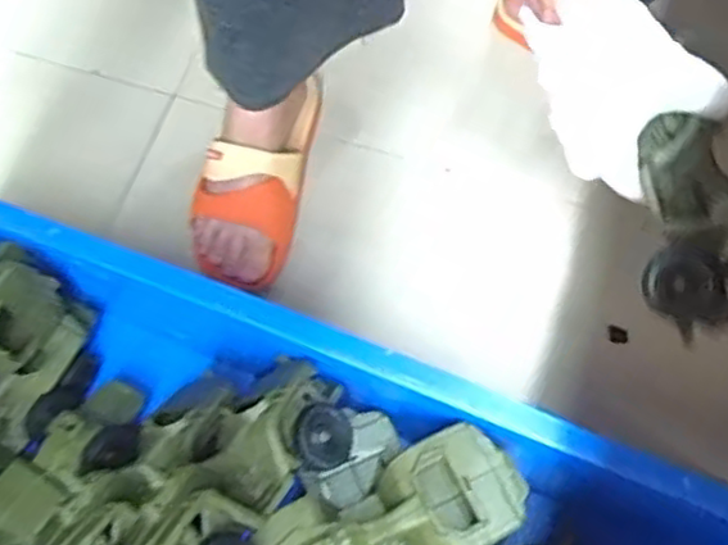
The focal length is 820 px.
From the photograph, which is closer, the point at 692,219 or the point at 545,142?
the point at 692,219

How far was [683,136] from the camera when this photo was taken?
500 mm

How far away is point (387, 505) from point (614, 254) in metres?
0.331

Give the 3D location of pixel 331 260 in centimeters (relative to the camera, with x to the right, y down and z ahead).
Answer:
(-2.9, -1.1, 75.3)

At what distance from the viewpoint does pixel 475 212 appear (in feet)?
2.532

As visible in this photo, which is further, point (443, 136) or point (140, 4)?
point (140, 4)

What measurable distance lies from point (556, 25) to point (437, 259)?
1.095 ft

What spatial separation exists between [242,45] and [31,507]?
36.7 centimetres

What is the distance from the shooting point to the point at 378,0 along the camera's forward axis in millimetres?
678

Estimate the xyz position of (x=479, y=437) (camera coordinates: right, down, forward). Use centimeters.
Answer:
(7.7, 11.0, 54.9)

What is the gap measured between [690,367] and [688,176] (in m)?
0.251

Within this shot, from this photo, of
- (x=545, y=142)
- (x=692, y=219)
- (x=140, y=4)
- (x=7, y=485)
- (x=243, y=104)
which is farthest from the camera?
(x=140, y=4)

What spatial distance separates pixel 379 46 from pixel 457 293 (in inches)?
10.28

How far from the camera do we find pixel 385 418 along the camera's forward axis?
622 millimetres

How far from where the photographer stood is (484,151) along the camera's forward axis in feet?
2.586

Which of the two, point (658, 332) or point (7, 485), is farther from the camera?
point (658, 332)

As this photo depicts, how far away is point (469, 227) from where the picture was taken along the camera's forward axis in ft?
2.521

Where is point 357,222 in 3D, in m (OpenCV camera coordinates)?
(-0.006, -0.047, 0.768)

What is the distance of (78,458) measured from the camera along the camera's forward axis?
607mm

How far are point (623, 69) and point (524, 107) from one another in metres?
0.330

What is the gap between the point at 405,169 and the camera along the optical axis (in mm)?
786

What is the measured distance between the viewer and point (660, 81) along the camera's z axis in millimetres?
470

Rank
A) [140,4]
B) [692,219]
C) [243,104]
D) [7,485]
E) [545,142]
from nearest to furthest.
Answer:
[692,219] → [7,485] → [243,104] → [545,142] → [140,4]
